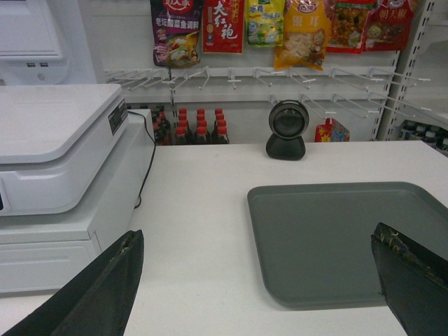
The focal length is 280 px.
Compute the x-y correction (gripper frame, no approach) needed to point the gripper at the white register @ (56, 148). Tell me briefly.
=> Move 18.5 cm to the left and 5.2 cm down.
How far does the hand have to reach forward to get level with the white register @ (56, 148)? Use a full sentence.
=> The axial distance from the jaws to the white register @ (56, 148) is 18.4 cm.
